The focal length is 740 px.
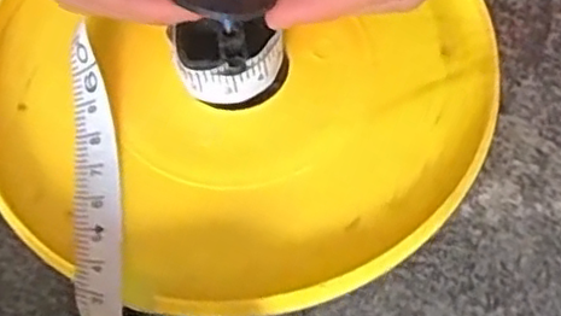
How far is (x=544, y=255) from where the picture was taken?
20.2cm

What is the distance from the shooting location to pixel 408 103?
0.216 m

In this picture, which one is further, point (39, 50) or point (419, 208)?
point (39, 50)

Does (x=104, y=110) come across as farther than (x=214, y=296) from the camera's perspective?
Yes

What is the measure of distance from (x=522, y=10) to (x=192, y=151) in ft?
0.383

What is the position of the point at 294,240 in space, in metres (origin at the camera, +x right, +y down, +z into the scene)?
(0.004, 0.022, 0.195)

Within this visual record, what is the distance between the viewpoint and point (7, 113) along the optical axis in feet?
0.719

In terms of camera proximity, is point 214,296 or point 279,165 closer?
point 214,296

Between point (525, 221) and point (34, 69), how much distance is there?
15.0cm

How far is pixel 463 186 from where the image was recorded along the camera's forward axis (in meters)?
0.197

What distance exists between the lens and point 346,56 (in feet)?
0.732

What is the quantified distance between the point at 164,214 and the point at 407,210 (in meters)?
0.065

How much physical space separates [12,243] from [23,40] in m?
0.063

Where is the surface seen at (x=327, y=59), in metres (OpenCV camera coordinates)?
(0.014, -0.030, 0.223)

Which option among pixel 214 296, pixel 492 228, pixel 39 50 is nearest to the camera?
pixel 214 296

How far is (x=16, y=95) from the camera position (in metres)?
0.221

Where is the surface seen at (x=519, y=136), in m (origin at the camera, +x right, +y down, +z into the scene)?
(0.071, -0.006, 0.218)

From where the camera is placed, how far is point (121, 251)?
0.195 meters

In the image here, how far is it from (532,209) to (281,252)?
0.072m

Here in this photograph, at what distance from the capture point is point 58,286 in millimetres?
201

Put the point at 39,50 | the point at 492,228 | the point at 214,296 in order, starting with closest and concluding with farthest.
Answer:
the point at 214,296 < the point at 492,228 < the point at 39,50

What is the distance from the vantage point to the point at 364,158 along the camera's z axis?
0.682 feet

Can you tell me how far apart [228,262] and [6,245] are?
64 millimetres
